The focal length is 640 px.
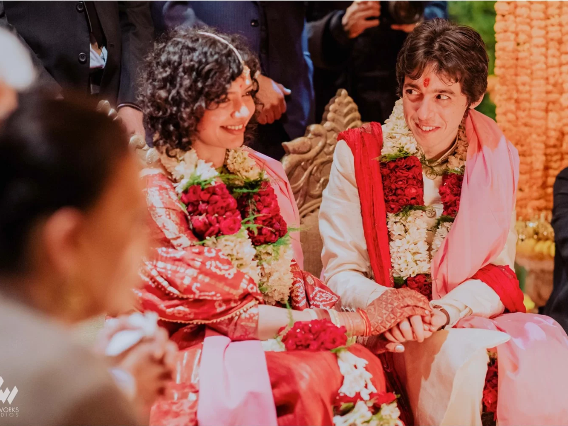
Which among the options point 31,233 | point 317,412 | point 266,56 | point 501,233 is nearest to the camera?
point 31,233

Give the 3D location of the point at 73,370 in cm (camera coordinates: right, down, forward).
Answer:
(-39, 29, 118)

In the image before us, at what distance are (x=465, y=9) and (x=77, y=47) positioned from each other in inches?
69.4

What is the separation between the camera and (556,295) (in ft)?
10.0

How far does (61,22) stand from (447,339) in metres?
1.85

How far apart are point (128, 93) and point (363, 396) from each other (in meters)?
1.42

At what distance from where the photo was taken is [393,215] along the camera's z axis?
239 centimetres

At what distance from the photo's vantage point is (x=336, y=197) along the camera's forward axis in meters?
2.46

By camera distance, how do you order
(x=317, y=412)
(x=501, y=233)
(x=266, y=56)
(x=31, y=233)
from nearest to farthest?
(x=31, y=233), (x=317, y=412), (x=501, y=233), (x=266, y=56)

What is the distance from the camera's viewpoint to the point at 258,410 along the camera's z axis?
1.77 m

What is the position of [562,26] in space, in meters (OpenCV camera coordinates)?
(1.29, -0.87, 2.94)

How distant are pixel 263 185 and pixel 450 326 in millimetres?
816

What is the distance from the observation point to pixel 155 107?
200cm

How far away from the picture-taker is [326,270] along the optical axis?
2442 mm

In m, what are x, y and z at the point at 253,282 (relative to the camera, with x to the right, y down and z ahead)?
(-0.09, 0.21, 1.94)

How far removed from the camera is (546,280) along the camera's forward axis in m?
3.43

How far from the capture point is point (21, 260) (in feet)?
4.76

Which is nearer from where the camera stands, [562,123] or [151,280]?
[151,280]

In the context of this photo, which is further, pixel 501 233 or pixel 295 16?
pixel 295 16

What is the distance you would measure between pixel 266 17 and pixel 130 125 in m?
0.80

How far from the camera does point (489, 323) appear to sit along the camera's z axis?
7.20 feet

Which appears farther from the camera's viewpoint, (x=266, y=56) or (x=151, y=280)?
(x=266, y=56)

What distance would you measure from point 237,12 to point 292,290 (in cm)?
123
